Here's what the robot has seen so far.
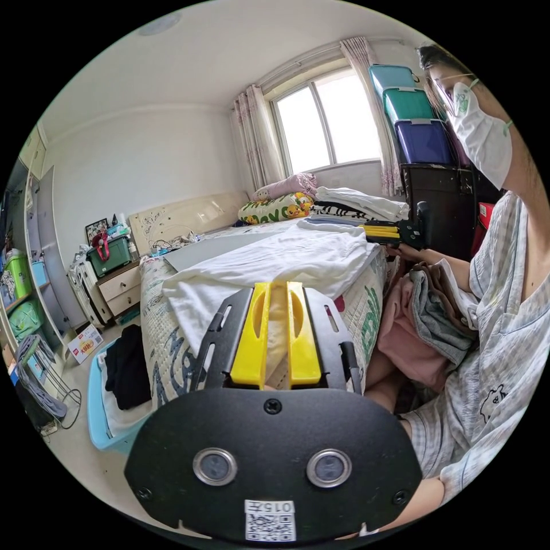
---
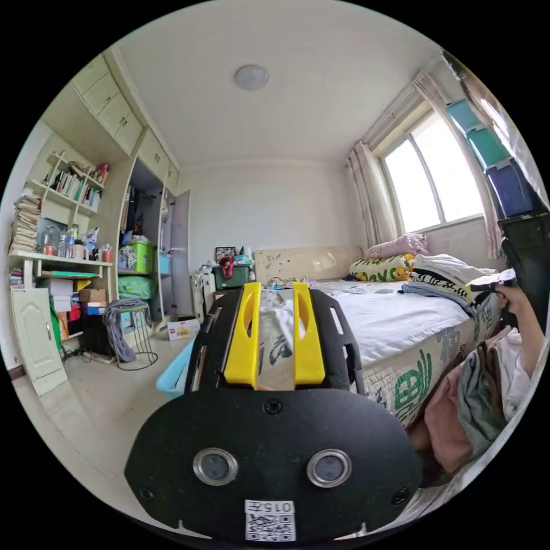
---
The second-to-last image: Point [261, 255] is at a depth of 1.7 ft.
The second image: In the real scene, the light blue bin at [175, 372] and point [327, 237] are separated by 13.3 ft, point to point.
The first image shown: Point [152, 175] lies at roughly 7.2 ft from the camera.
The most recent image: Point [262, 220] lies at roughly 12.3 ft from the camera.
